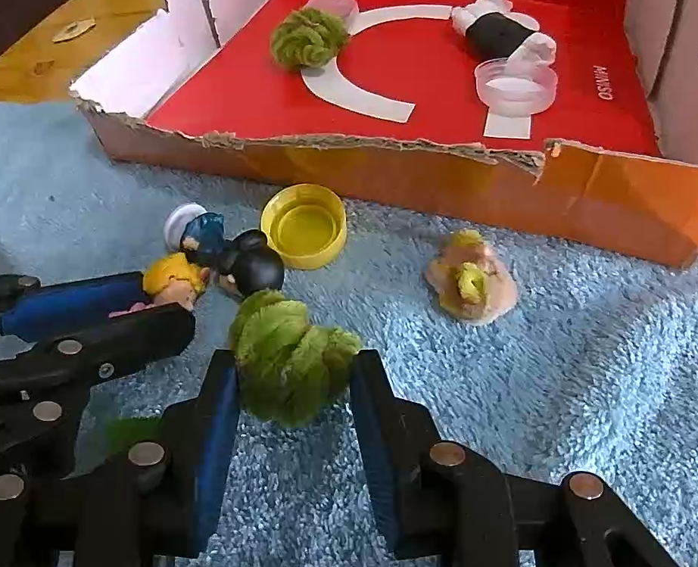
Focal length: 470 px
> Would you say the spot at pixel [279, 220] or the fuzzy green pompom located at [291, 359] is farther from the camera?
spot at pixel [279, 220]
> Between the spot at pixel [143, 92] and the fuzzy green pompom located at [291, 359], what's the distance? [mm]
191
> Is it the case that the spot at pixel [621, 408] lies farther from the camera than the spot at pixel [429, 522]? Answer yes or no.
Yes.
